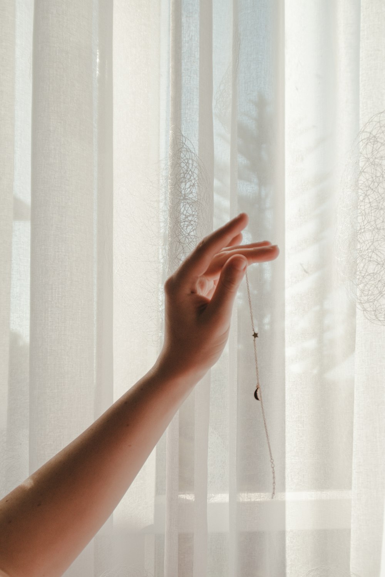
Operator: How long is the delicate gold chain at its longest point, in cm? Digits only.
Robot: 20.0
